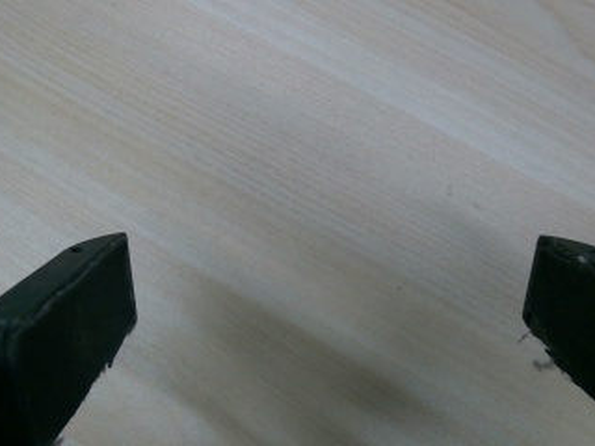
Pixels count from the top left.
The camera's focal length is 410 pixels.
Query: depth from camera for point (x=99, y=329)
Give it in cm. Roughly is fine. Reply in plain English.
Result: Point (x=99, y=329) sits 8 cm from the camera.
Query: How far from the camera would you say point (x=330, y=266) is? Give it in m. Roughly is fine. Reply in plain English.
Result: Point (x=330, y=266) lies at roughly 0.13 m from the camera.
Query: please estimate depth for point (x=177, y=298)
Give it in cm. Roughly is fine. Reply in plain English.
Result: The camera sees point (x=177, y=298) at a depth of 13 cm.
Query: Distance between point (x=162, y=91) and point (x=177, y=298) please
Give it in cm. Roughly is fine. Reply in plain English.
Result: In the real scene, point (x=162, y=91) and point (x=177, y=298) are separated by 7 cm, point to point.
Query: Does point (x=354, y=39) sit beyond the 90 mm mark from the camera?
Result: yep
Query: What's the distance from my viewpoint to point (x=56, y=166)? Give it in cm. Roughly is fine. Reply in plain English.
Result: Along the camera's viewing axis, point (x=56, y=166) is 13 cm out.
